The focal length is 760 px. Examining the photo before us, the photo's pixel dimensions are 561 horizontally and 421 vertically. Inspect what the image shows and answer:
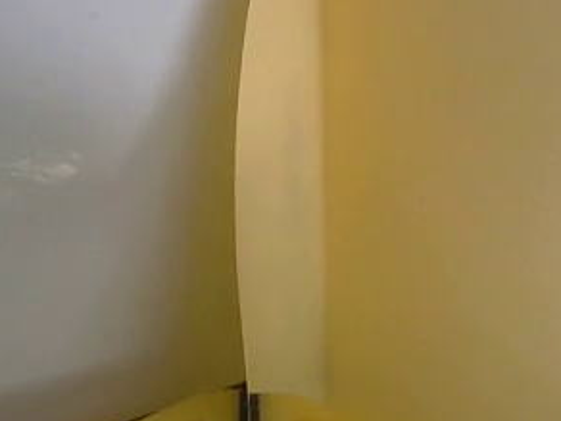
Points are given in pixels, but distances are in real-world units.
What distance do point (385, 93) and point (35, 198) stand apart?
2.14 inches

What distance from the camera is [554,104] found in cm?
10.7

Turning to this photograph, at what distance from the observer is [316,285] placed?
116 millimetres

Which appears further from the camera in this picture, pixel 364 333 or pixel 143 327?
pixel 364 333

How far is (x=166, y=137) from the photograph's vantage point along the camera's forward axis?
0.093 meters

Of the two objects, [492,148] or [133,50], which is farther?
[492,148]

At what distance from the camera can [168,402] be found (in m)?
0.098

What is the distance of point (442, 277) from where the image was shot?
11.4cm

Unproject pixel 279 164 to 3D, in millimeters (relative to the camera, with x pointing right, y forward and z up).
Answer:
(0, 108, 7)

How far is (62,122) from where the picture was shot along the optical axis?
82 millimetres

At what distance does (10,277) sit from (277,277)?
0.134 feet

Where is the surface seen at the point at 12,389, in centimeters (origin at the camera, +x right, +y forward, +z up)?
(-2.9, 8.1, -1.9)

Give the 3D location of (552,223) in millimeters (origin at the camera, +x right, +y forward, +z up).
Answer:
(38, 110, -2)

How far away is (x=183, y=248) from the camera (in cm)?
9.7

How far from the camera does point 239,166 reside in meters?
0.103

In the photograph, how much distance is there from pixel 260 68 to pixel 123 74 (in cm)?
2.3

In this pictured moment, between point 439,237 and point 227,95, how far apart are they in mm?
38

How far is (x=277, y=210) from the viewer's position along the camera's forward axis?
0.356 feet

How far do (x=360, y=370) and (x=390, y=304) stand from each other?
1.1 cm
